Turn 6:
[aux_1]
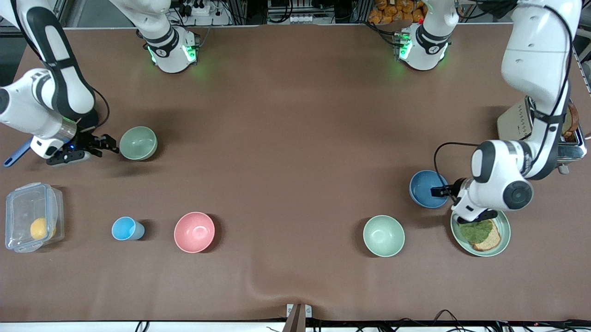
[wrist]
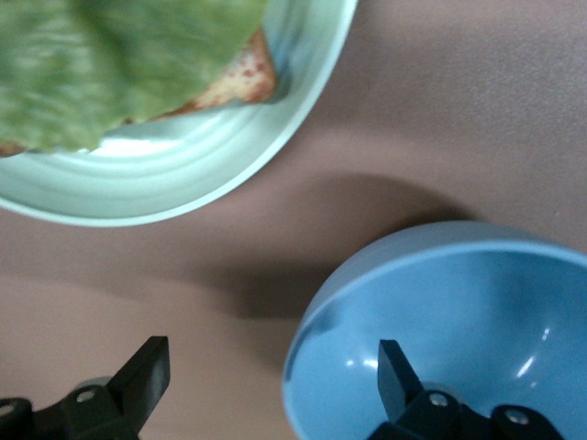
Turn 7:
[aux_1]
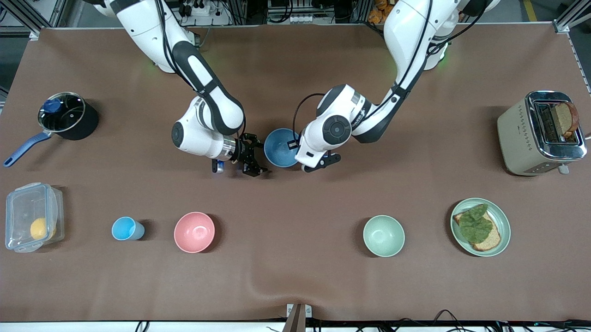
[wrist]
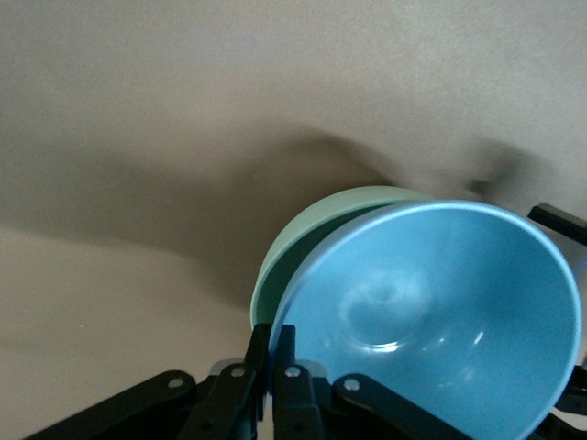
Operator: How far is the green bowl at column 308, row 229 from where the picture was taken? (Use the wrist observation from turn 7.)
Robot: 6 in
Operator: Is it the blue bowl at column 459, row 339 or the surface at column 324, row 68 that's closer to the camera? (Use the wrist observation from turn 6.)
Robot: The surface at column 324, row 68
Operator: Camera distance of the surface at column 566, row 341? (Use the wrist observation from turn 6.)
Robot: 6 in
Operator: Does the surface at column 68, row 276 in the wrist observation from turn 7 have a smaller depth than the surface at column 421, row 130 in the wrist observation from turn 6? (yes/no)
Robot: No
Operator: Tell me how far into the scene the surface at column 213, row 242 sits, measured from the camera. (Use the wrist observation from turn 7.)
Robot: 9 in
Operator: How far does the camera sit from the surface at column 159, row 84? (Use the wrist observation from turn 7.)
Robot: 7 in
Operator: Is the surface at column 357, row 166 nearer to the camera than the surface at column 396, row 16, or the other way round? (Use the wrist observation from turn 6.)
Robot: The surface at column 396, row 16
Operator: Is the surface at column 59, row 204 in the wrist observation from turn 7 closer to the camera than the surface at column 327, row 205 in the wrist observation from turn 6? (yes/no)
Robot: No
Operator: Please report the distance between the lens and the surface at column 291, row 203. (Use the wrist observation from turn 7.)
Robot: 8 in
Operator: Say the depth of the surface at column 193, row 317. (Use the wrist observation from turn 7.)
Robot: 10 in
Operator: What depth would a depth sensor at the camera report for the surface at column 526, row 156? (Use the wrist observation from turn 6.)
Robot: 6 in
